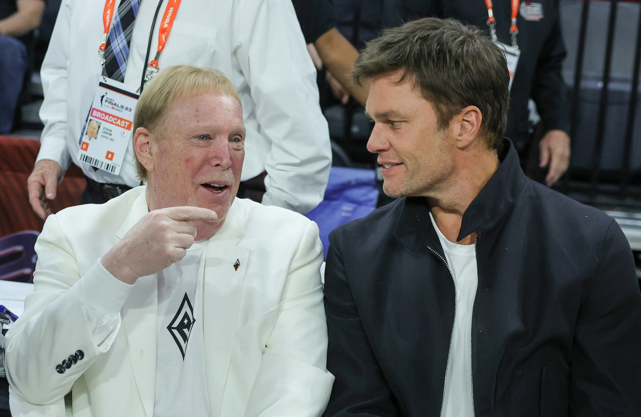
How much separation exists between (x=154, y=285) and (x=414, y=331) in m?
0.73

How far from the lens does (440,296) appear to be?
3752 mm

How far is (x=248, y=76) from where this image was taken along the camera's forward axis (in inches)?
204

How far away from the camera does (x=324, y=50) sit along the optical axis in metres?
6.07

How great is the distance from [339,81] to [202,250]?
263 cm

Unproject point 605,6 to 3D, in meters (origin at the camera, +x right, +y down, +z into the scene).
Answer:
(1.77, -1.26, 8.66)

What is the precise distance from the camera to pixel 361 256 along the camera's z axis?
12.8ft

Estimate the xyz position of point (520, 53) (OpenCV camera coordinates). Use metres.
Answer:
(0.96, -0.74, 6.66)

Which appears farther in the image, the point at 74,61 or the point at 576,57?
the point at 576,57

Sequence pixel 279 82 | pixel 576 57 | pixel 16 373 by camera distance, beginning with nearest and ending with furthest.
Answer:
1. pixel 16 373
2. pixel 279 82
3. pixel 576 57

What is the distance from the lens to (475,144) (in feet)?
13.0

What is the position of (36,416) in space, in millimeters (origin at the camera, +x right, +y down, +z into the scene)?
(-712, 521, 3486)

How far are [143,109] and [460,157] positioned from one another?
2.98ft

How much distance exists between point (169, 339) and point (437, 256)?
769 mm

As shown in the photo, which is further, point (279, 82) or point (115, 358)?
point (279, 82)

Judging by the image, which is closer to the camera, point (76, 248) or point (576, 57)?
point (76, 248)

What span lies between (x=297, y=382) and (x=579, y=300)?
0.76m

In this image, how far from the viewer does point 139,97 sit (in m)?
4.04

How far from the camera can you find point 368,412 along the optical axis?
12.1ft

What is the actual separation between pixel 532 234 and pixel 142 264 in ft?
3.54

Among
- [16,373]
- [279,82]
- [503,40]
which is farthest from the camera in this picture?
[503,40]

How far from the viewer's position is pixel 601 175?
887 cm

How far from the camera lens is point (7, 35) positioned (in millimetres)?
8906
